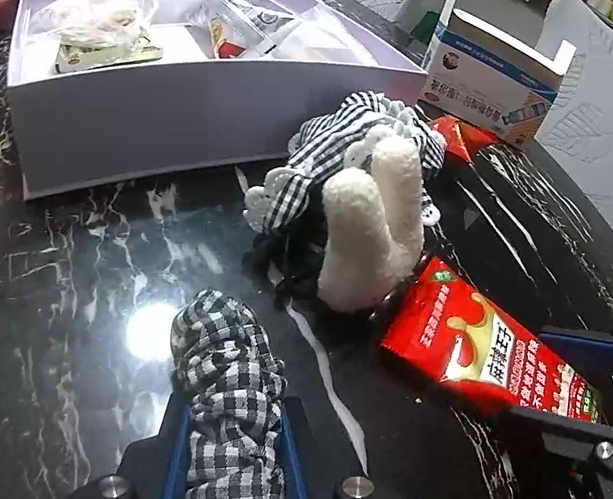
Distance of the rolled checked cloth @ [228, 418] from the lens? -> 3.8 inches
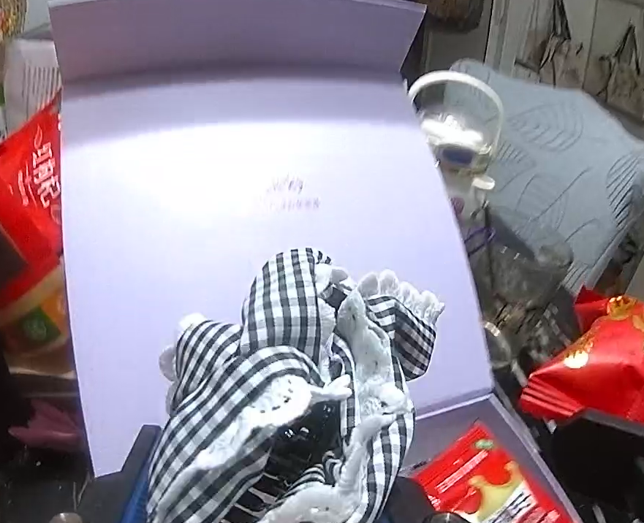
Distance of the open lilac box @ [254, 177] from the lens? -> 9.3 inches
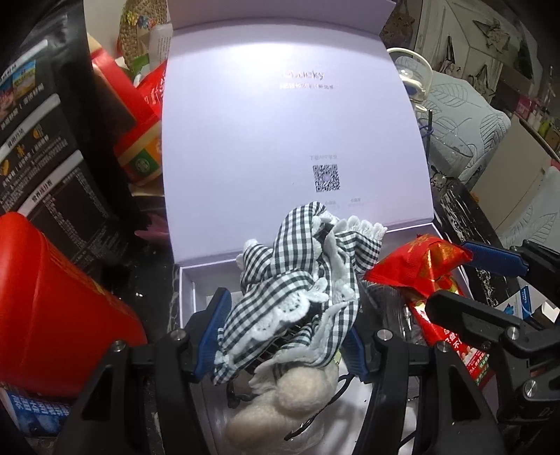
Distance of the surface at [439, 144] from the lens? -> 6.9 inches
